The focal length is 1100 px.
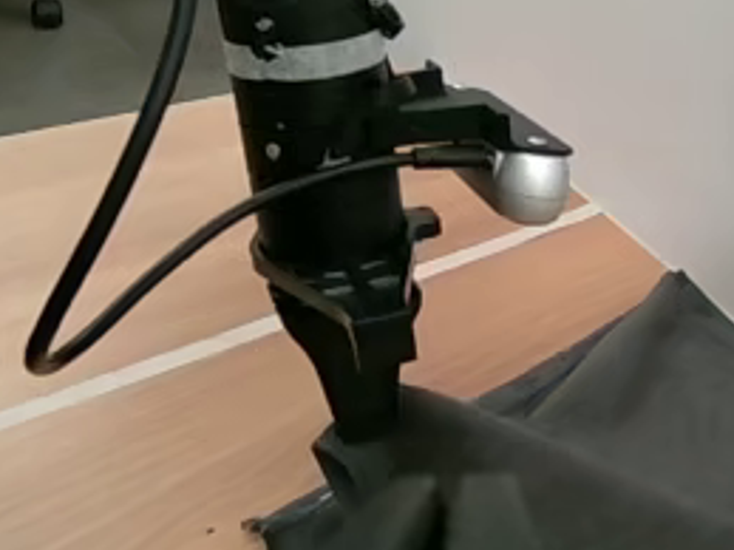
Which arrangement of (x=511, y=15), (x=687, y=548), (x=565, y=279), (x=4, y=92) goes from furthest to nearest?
(x=4, y=92)
(x=511, y=15)
(x=565, y=279)
(x=687, y=548)

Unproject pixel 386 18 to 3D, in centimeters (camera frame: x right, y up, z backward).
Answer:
(0.8, 9.8, -42.0)

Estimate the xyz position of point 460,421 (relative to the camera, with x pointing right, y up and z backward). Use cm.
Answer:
(4.7, -7.1, -53.9)

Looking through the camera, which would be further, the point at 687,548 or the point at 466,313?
the point at 466,313

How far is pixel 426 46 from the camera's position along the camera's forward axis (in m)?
0.88

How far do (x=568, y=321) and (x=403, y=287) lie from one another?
261mm

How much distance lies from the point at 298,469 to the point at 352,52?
0.752 ft

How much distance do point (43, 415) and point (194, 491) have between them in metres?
0.08

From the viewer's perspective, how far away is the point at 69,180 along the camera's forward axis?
0.70m

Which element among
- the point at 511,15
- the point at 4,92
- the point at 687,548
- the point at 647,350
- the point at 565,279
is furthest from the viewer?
the point at 4,92

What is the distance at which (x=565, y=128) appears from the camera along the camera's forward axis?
2.534 feet

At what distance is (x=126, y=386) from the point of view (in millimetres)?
585

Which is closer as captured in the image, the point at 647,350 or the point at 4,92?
the point at 647,350

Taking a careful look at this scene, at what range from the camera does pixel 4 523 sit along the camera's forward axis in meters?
0.52

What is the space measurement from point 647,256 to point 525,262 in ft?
0.30

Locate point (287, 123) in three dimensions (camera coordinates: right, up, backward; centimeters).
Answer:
(-2.8, 5.7, -42.0)

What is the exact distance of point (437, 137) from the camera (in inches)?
16.84

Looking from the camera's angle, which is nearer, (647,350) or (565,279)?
(647,350)

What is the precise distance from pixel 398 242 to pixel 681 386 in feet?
0.89

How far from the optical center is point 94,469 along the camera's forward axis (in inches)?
21.34

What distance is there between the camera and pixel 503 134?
41.3cm

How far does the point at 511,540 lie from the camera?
99 millimetres

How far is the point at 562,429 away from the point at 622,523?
0.06m
